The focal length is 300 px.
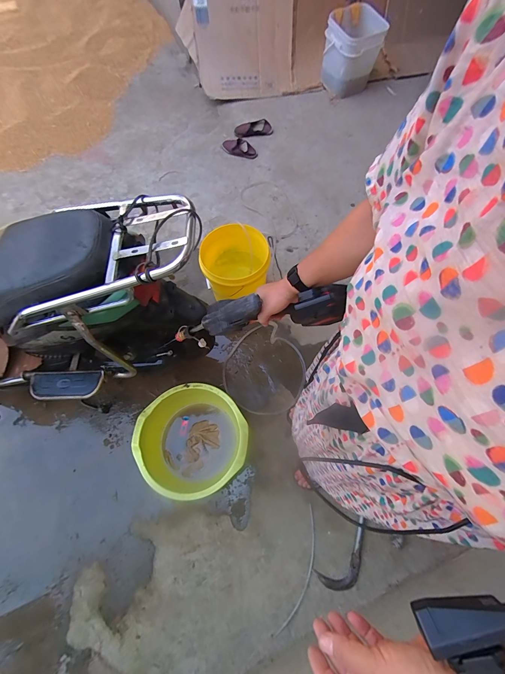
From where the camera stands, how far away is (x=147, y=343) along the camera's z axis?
1080mm

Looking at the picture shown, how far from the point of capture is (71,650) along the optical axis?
0.990 meters

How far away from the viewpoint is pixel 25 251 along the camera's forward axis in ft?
2.257

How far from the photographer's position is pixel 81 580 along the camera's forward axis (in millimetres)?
1073

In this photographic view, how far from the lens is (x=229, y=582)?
1047mm

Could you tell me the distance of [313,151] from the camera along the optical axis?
2.014 meters

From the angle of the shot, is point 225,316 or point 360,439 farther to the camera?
point 225,316

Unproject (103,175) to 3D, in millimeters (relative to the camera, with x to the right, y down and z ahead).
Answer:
(-1005, -1089, 1999)

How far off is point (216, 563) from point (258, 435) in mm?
471

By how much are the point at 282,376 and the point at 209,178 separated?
55.56 inches

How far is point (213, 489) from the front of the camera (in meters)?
1.012

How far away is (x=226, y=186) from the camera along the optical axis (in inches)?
74.86

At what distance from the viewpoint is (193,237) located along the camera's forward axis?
2.104ft

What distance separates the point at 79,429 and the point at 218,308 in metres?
1.043

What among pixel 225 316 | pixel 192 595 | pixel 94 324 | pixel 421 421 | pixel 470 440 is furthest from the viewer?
pixel 192 595

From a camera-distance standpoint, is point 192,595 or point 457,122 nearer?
point 457,122

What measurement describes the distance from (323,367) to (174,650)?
116.5cm

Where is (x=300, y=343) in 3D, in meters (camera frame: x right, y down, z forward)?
(0.234, 0.034, 1.441)

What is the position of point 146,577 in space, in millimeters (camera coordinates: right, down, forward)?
(-380, 862, 1062)

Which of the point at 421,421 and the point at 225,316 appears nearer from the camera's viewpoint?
the point at 421,421

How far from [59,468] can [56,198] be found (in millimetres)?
1738

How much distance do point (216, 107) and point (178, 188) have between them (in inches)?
36.88

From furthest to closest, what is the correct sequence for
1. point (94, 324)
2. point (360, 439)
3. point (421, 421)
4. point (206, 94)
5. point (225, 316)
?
point (206, 94), point (94, 324), point (225, 316), point (360, 439), point (421, 421)
